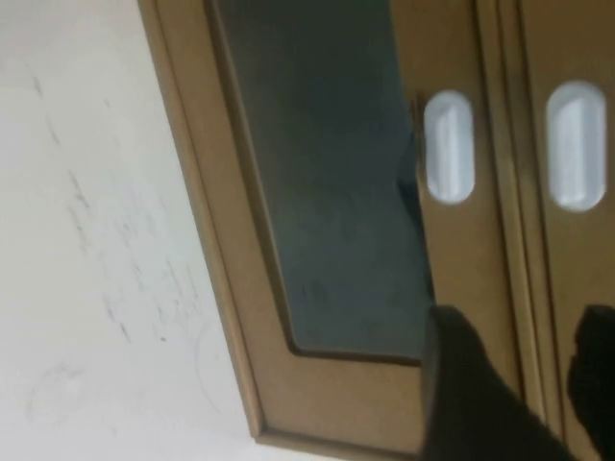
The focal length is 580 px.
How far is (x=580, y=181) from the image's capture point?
0.164 metres

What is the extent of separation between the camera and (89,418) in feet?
0.694

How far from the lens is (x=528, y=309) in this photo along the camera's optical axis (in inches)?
7.24

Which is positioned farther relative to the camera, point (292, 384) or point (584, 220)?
point (292, 384)

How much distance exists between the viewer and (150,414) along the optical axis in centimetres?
23.7

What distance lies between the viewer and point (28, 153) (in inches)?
7.59

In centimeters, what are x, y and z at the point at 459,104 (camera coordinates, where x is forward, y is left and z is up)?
(17.5, -4.8, 4.0)

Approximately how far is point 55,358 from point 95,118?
0.286ft

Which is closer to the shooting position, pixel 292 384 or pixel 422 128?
pixel 422 128

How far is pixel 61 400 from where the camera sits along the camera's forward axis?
20.1 cm

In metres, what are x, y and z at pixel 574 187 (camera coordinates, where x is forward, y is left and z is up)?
(0.166, -0.077, 0.014)

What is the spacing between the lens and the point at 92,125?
21.4 centimetres

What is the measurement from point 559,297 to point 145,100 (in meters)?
0.169

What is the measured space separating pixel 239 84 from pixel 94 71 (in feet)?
0.174

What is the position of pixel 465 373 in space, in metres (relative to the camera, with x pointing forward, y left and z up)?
(0.086, -0.024, -0.020)

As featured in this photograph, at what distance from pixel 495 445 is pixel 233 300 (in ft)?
0.661

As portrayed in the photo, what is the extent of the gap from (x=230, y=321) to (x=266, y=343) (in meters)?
0.019

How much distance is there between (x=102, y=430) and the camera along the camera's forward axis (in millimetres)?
216

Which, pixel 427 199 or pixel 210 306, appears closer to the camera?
pixel 427 199

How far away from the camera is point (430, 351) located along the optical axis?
0.109 metres

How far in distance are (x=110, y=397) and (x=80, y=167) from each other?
0.283 ft
